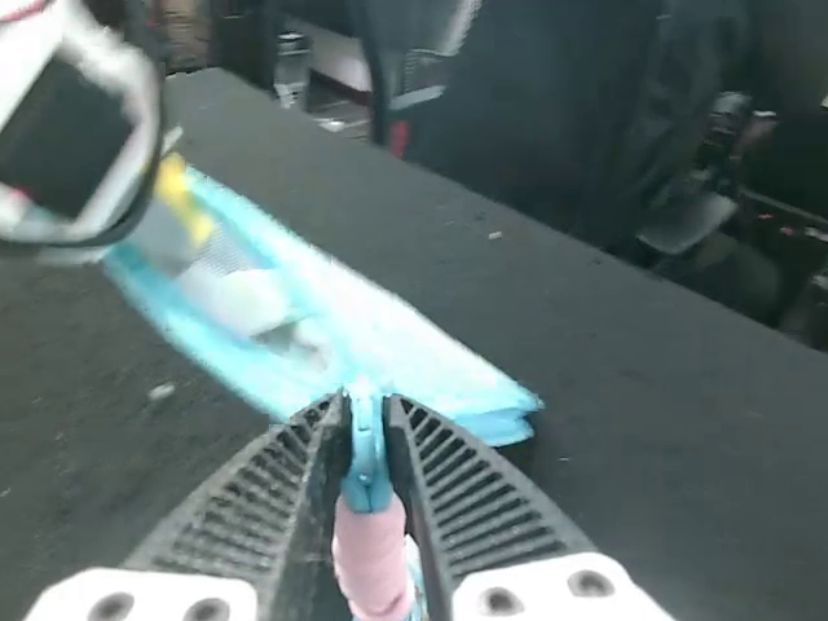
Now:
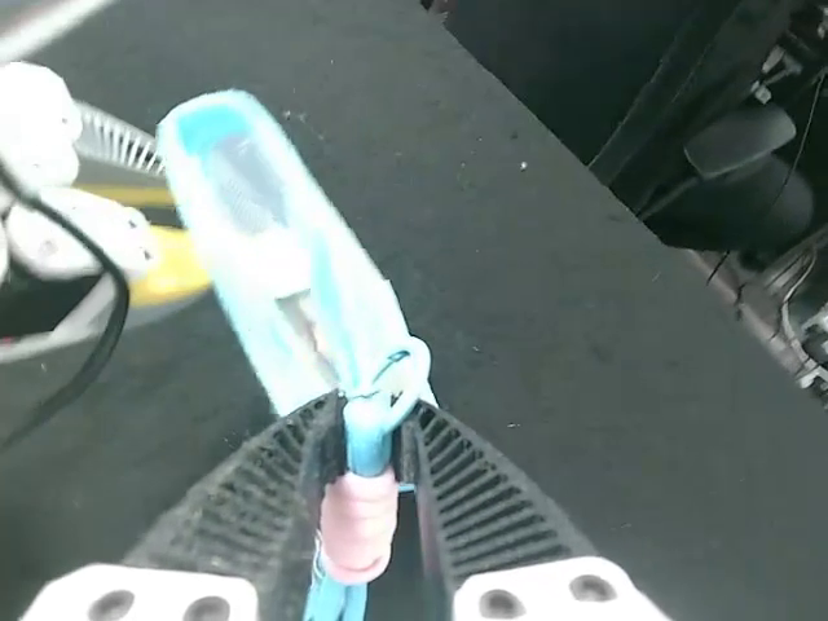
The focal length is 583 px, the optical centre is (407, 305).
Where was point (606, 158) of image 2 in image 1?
hidden
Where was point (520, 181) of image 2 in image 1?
[496, 249]
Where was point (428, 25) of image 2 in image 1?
[377, 156]
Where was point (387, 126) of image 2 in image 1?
[357, 226]
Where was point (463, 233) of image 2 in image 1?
[454, 295]
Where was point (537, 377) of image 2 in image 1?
[573, 407]
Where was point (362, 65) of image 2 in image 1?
[324, 188]
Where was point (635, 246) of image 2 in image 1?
[628, 282]
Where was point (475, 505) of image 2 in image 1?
on the gripper
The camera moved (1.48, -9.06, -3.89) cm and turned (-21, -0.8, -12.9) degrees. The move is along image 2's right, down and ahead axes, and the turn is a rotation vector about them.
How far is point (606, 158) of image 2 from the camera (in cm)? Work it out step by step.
In image 1: hidden, so can't triangulate
Estimated depth ≈ 74.3 cm
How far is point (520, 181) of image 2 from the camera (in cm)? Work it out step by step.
In image 1: (496, 249)
Lens distortion: small
Without the rotation = (496, 249) rotated by (21, 0.8, 12.9) degrees = (551, 42)
Disparity in y = 42 - 181 = -139 px
Pixels from centre = 42 - 305 = -263 px
Depth = (focal length · move down - pixels from centre · move ahead) / disparity = (583 · (-9.06) - (-263) · (-3.89)) / (-139) = (-5281.98 - 1023.07) / (-139) = -6305.05 / (-139) = 45.4 cm
